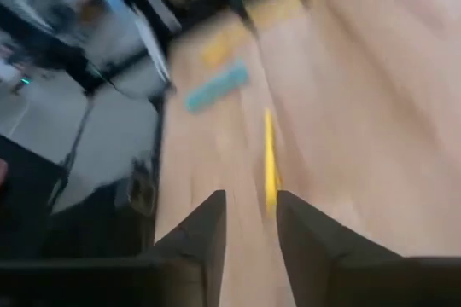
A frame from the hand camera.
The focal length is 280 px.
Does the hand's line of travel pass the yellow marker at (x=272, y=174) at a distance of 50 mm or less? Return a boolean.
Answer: false
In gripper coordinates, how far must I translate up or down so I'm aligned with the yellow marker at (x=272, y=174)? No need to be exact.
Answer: It's 8 cm down.
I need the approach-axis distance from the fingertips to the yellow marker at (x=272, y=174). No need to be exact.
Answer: 19 cm ahead.
